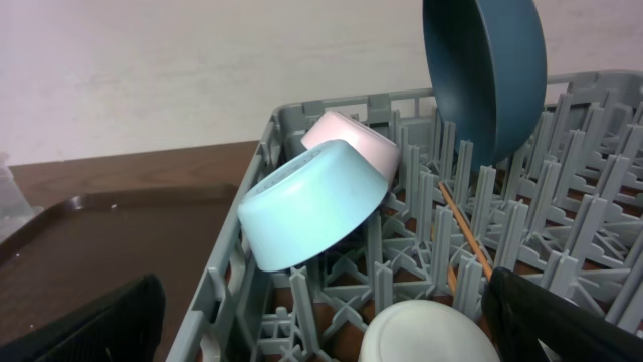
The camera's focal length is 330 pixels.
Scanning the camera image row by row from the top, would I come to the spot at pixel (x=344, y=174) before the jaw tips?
Yes.
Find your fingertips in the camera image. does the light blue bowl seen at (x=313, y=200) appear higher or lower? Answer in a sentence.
The light blue bowl seen at (x=313, y=200) is higher in the camera image.
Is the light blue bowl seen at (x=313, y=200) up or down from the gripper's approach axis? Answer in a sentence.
In the gripper frame, pointing straight at the light blue bowl seen at (x=313, y=200) requires the gripper to move down.
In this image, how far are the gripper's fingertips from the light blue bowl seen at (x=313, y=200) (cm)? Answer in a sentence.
From the fingertips, the distance to the light blue bowl seen at (x=313, y=200) comes to 11.3 centimetres.
